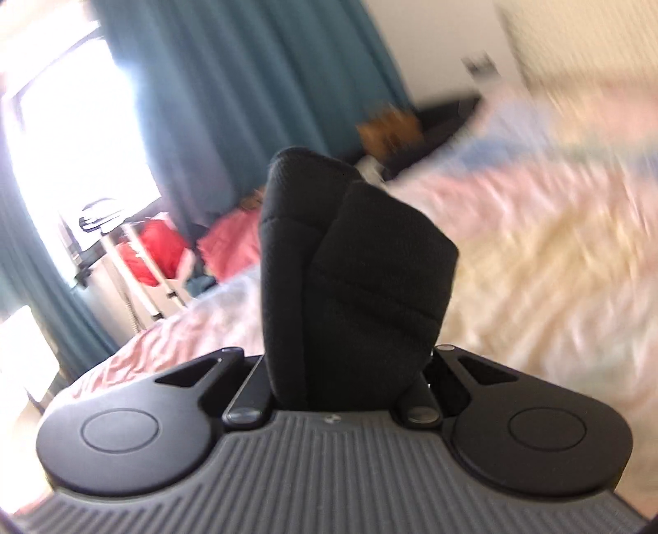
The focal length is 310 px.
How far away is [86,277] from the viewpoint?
143.8 centimetres

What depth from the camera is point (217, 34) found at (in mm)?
1327

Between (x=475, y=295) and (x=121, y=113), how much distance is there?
2.035 m

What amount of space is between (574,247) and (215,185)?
155.4 centimetres

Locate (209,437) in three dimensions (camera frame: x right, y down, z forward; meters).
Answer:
(-0.024, 0.034, 0.047)

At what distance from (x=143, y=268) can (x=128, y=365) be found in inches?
30.52

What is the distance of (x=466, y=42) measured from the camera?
3.919ft

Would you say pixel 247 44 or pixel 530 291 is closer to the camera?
pixel 530 291

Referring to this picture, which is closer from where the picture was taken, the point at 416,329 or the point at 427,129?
the point at 416,329

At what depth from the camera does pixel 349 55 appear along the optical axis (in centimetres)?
161.7

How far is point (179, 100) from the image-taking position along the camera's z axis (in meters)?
1.349

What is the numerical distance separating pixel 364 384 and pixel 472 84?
1.787 m

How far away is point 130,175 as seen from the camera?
148.6 centimetres

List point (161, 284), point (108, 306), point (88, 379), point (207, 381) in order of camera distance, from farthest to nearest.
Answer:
point (108, 306) > point (161, 284) > point (88, 379) > point (207, 381)

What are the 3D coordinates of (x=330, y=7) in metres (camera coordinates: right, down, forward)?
(-0.029, -1.627, 1.489)

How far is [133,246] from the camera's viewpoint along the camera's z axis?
1.095 meters

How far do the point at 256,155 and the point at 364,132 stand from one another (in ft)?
2.094

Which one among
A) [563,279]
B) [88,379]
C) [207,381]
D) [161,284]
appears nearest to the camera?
[207,381]

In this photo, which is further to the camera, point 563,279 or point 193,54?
point 193,54

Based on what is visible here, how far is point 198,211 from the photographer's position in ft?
4.901

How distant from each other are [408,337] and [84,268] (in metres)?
2.120

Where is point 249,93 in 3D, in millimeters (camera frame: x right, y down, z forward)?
(-476, -914, 1483)

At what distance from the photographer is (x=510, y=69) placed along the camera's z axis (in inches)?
42.94
